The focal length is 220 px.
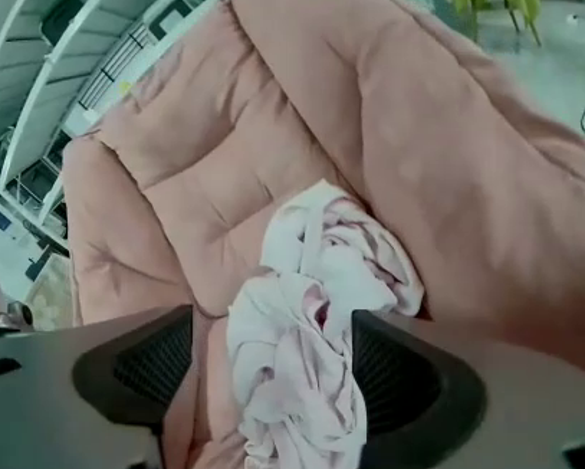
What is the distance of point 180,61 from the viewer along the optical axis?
0.861ft

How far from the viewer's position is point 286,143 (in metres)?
0.298

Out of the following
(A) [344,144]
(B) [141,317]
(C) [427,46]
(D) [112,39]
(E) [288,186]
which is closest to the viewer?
(B) [141,317]

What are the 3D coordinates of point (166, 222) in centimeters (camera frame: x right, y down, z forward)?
(-23.8, -1.9, 36.8)

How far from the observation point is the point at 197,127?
311mm

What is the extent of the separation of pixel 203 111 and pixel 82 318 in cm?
40.8

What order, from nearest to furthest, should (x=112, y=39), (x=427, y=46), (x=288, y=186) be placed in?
1. (x=427, y=46)
2. (x=288, y=186)
3. (x=112, y=39)

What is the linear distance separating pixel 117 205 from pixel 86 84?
163.5 cm

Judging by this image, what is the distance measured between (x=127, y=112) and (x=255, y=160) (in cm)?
27.2

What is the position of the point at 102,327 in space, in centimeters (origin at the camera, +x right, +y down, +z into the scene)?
(-5.9, 3.2, 5.2)

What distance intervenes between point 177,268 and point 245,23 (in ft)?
1.478

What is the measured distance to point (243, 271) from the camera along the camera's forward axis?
366mm

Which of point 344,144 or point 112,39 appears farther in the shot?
point 112,39

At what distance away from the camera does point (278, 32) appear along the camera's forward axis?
8.43 inches

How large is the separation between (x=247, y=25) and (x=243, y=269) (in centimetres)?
40.7

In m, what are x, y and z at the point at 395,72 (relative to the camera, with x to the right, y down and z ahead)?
(0.091, -0.132, 0.146)

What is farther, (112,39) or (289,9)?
(112,39)

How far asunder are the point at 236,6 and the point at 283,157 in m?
0.279

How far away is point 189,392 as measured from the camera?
27.4cm

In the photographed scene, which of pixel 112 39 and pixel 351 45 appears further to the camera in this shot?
pixel 112 39

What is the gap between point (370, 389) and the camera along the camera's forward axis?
0.077 meters

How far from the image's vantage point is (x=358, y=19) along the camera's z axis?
0.473ft

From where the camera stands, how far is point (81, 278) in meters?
0.276
